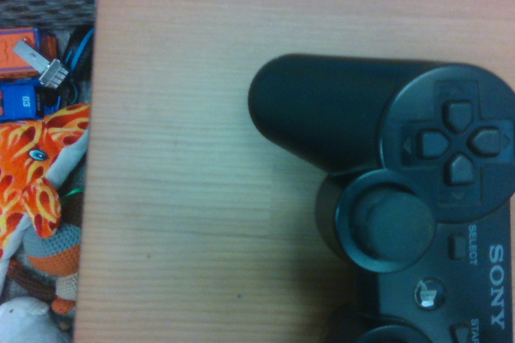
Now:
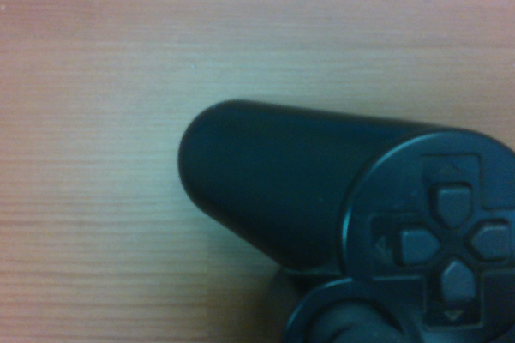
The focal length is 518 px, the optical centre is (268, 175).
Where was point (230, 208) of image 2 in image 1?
[299, 125]
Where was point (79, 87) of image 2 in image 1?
[181, 36]
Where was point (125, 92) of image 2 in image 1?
[217, 41]
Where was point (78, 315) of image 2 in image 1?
[168, 213]
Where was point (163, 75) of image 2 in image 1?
[247, 30]
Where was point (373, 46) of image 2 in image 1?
[411, 15]
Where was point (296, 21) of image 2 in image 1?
out of view
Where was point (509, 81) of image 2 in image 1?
out of view
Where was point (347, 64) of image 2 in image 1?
[390, 28]
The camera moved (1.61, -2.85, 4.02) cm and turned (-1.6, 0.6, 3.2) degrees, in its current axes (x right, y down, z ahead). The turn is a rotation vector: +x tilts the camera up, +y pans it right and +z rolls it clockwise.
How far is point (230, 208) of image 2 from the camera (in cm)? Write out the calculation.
Match in image 1: (299, 125)
Lens distortion: small
Without the rotation = (299, 125) rotated by (1.6, -0.6, -3.2) degrees = (290, 109)
Shift in y = 109 − 208 = -99 px
Pixels from centre = 109 − 175 = -66 px
Depth = (focal length × move down − pixels from centre × move ahead) / shift = (518 × (-2.85) − (-66) × 4.02) / (-99) = (-1476.3 − (-265.32)) / (-99) = -1210.98 / (-99) = 12.2 cm
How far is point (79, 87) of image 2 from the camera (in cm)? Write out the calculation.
Match in image 1: (181, 36)
Lens distortion: small
Without the rotation = (181, 36) rotated by (1.6, -0.6, -3.2) degrees = (167, 25)
Shift in x = 167 − 79 = 88 px
Pixels from centre = 167 − 268 = -101 px
Depth = (focal length × move right − pixels from centre × move ahead) / shift = (518 × 1.61 − (-101) × 4.02) / 88 = (833.98 − (-406.02)) / 88 = 1240 / 88 = 14.1 cm
